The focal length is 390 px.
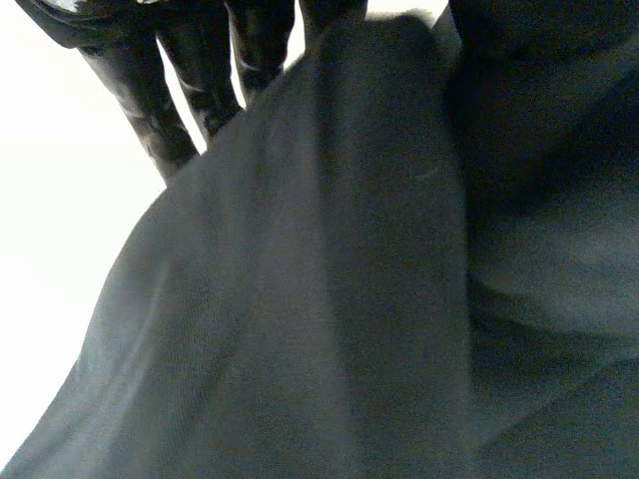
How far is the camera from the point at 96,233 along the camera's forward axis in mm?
600

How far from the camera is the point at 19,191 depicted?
0.650 m

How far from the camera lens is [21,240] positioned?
0.586 m

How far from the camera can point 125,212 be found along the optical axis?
0.599 meters

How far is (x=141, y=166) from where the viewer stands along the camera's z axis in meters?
0.661

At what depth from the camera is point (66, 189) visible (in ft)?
2.185

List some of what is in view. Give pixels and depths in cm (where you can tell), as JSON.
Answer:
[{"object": "table", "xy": [60, 250], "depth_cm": 60.1}, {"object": "cloth", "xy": [330, 299]}]
